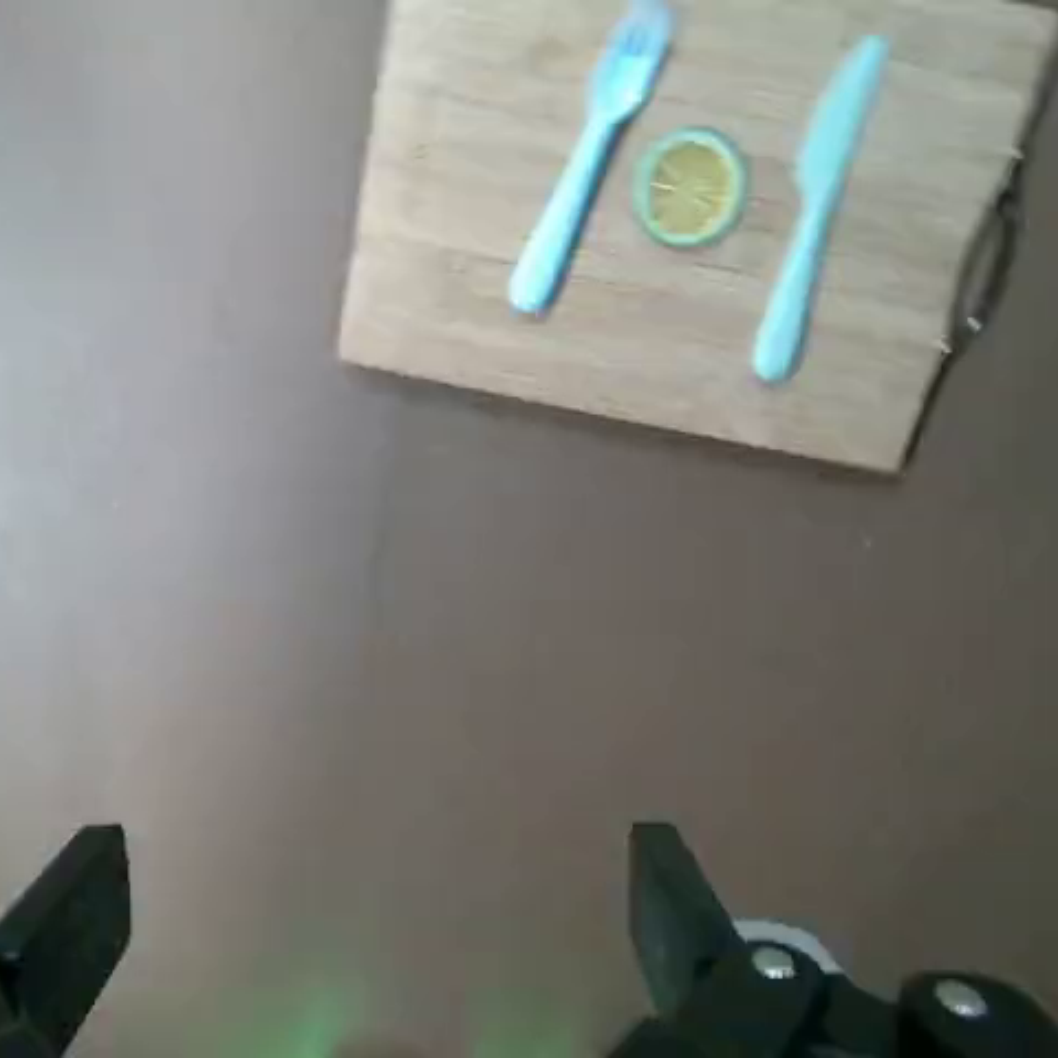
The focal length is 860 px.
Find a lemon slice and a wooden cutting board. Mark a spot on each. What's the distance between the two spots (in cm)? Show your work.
Lemon slice: pixel (691, 177), depth ≈ 45.1 cm
Wooden cutting board: pixel (646, 331), depth ≈ 47.6 cm
Offset across the image ≈ 7.8 cm
Depth offset = 47.6 − 45.1 = 2.5 cm
Distance = √(offset across the image² + depth offset²) = √(7.8² + 2.5²) = 8.2 cm
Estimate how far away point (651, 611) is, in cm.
53.8
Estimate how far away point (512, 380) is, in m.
0.49
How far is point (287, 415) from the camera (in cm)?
52.0
